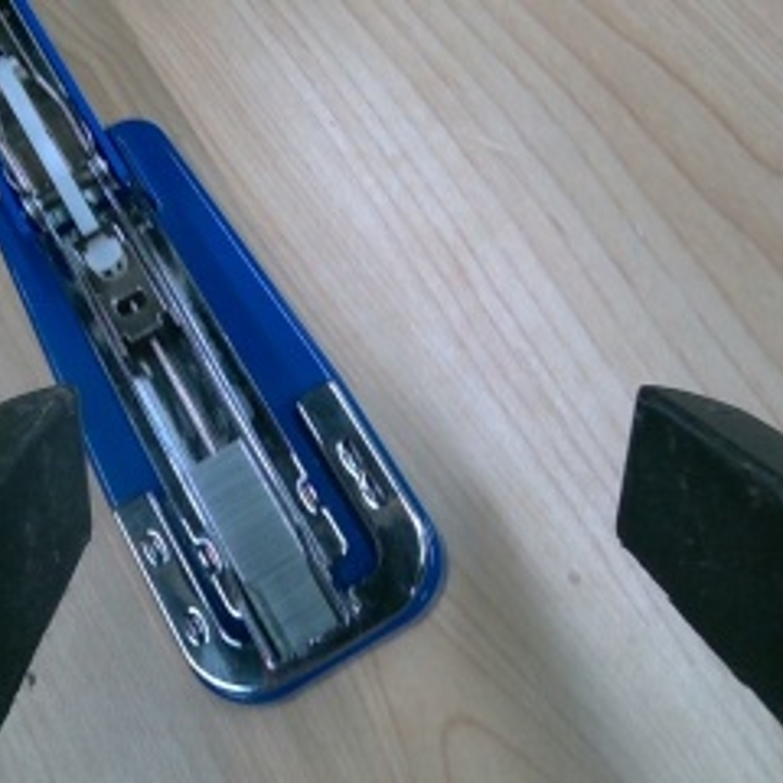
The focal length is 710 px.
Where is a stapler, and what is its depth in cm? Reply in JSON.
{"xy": [272, 523], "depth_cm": 14.1}
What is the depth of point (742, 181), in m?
0.161
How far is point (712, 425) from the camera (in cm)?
7.9
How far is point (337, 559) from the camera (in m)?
0.140
